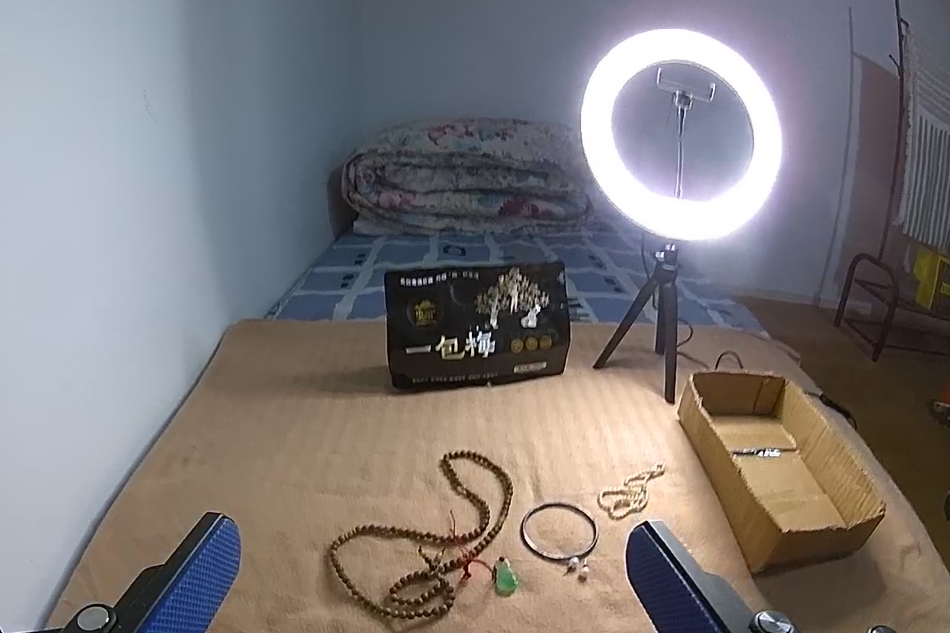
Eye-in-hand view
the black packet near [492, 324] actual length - 238 millimeters
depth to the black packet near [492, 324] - 584 millimeters
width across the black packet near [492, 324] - 151 millimeters
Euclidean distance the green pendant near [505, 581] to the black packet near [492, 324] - 328 millimeters
